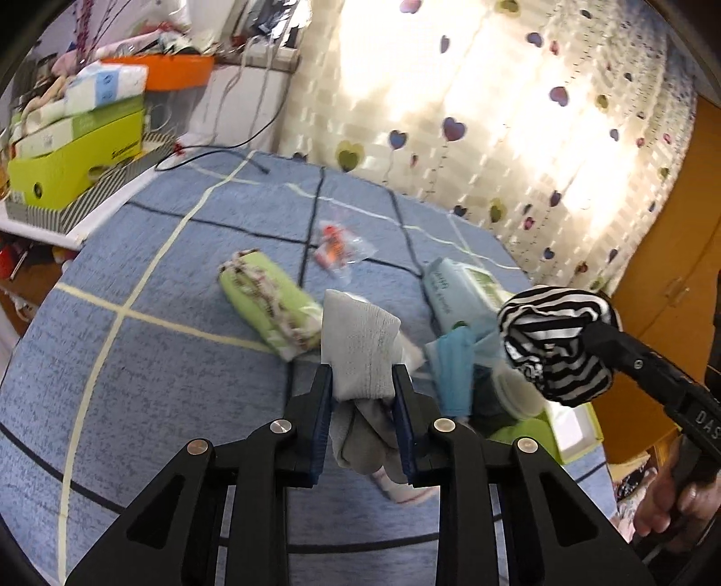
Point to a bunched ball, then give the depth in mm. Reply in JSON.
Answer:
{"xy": [554, 342], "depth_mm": 125}

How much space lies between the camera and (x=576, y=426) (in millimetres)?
297

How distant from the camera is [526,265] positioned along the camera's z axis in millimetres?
933

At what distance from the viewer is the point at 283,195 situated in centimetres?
40.6

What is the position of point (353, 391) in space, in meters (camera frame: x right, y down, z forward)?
(-0.002, 0.034, 0.101)

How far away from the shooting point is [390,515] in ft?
0.524

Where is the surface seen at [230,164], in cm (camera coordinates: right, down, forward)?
(-23.9, -25.7, 43.0)

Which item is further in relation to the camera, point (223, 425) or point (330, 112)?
point (330, 112)

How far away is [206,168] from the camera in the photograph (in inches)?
15.29

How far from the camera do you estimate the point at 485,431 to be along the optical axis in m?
0.237

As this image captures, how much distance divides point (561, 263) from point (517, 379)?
0.919m

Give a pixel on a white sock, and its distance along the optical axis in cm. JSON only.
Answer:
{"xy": [400, 491], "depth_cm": 16.1}

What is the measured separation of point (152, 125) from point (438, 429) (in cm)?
68.6

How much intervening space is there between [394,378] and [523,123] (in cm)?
78.0

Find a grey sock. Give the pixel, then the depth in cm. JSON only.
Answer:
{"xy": [360, 333], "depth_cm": 11.0}

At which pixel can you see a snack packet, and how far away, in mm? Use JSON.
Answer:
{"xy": [338, 243], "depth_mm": 315}

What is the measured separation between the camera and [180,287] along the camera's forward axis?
225mm

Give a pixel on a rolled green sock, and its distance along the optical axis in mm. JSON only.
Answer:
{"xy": [266, 302], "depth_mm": 214}

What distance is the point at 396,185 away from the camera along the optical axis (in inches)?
25.02

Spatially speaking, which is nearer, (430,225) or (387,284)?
(387,284)

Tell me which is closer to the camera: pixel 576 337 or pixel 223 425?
pixel 576 337

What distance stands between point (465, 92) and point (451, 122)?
0.096 metres
